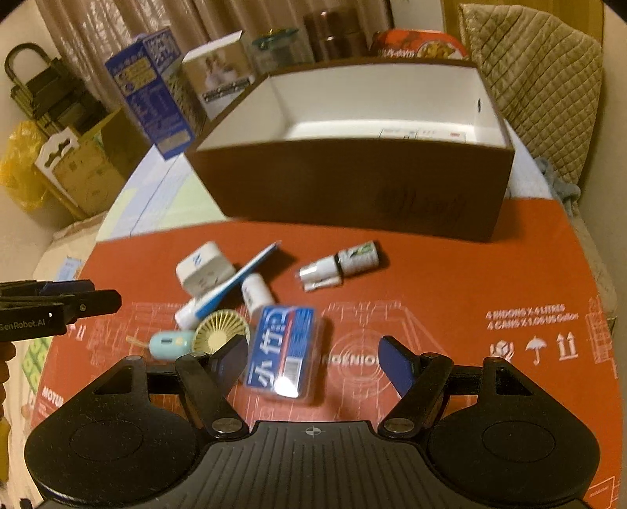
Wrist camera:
Q1. What's the range from the camera to the surface at (444, 69), in inches?
A1. 12.4 inches

Q2. What's the camera depth reading for the surface at (528, 164), in inches?
A2. 12.2 inches

Q3. Distance of the surface at (447, 208) from the lens, in inches?
A3. 9.9 inches

Q4. Guess how far the surface at (229, 92) is from the lens. Report lengths in inches.
A4. 20.4 inches

Q5. Compute the norm of the vector from the surface at (428, 280) to the surface at (289, 145). Report lengths in inches.
A5. 7.1 inches

Q6. Tell me the distance from the camera to the surface at (289, 145). Report lengths in inches.
A6. 9.7 inches

Q7. What's the range from the camera to the surface at (428, 280), in inches?
A7. 10.5 inches

